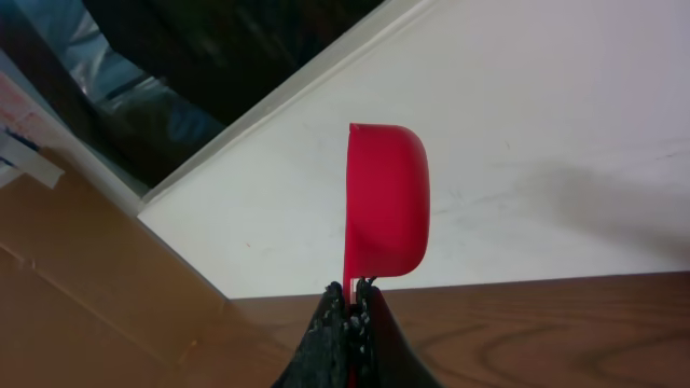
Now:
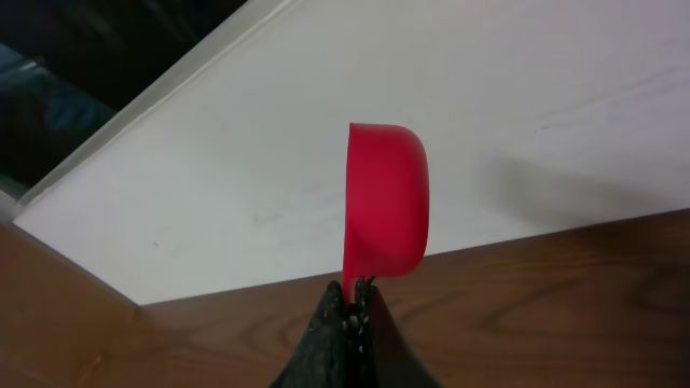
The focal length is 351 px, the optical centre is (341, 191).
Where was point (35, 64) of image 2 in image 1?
[159, 82]
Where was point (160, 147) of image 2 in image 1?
[260, 159]
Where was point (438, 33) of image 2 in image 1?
[544, 56]
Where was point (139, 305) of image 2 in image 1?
[229, 299]
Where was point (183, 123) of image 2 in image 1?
[283, 139]
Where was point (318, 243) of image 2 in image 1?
hidden
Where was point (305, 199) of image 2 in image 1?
hidden
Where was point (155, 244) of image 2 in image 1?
[248, 245]
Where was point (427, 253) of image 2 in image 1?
[516, 279]
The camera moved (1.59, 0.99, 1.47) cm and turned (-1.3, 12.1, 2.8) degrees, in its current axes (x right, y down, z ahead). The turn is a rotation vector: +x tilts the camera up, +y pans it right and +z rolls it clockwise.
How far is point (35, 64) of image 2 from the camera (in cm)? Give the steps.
Match in image 1: (159, 82)
Lens distortion: small
With the camera's turn undone = (159, 82) rotated by (1.3, -12.1, -2.8) degrees = (43, 68)
Parallax in x = 43 − 35 = 8 px, too small to triangulate
Depth by eye ≈ 65.8 cm
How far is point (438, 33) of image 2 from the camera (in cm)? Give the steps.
Match in image 1: (544, 56)
Lens distortion: small
With the camera's turn undone = (544, 56) rotated by (1.3, -12.1, -2.8) degrees = (450, 52)
Parallax in y = 52 − 33 = 19 px
Pixels from centre = 52 − 191 = -139 px
Depth = (focal length × move down − pixels from centre × move ahead) / parallax = (351 × 0.99 − (-139) × 1.47) / 19 = (347.49 − (-204.33)) / 19 = 551.82 / 19 = 29.0 cm
